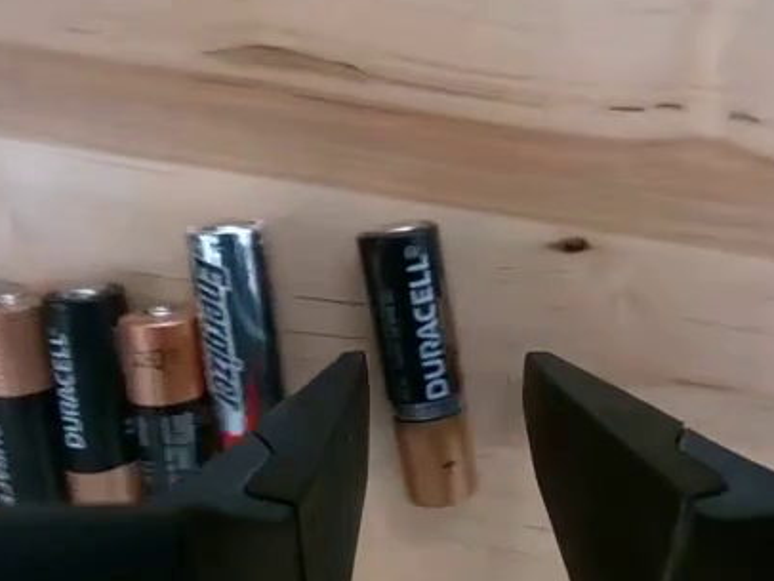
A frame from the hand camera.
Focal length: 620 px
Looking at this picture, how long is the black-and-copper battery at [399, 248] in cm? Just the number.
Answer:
5.4
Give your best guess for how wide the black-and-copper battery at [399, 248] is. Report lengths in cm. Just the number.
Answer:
1.3
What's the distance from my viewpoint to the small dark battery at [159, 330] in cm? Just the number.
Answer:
10.8
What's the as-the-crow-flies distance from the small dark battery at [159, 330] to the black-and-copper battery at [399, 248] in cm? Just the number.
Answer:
4.4
